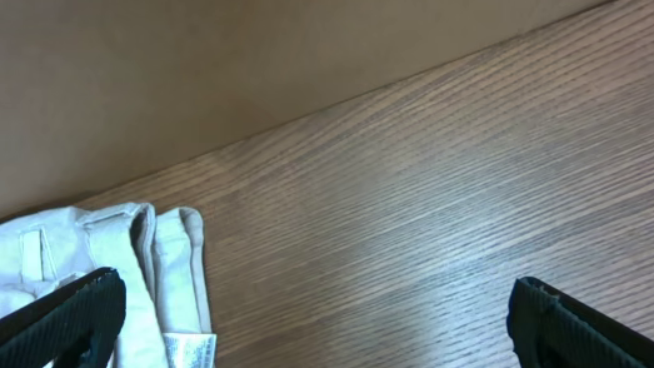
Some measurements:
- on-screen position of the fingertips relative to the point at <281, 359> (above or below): above
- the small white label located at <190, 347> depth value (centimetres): 29.6
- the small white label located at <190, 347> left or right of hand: left
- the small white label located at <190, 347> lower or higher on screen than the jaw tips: lower
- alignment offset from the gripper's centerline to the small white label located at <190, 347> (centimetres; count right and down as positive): (-9.4, 18.8)
